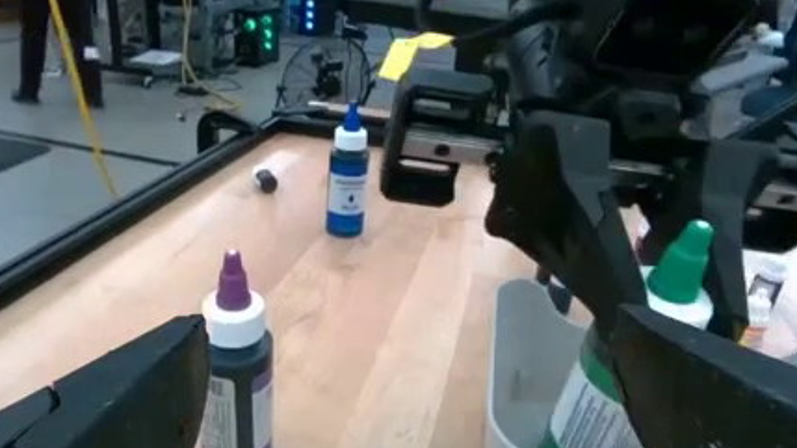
During a left-to-right gripper sweep in the camera's view, is the cap near column 677, row 276 reached before or after the gripper's present spot?
after
Suppose a sound pulse were emitted from the camera. Which would it hit later, the cap near column 677, row 276 or the small bottle near column 236, row 424?
the small bottle
After a 180-degree roll of the camera about its lens axis, is the small bottle near column 236, row 424 pictured to the right or left of the cap near column 677, row 276?
right
If this photo were turned upside down, which would then appear lower in it: the small bottle near column 236, row 424 or the cap near column 677, row 276?
the cap
Does the cap near column 677, row 276 fall short of being as close to the camera as the small bottle near column 236, row 424?
no
If one sentence says the small bottle near column 236, row 424 is not left of centre and another says the small bottle near column 236, row 424 is not right of centre, which sentence is correct, the second or the first?
the second
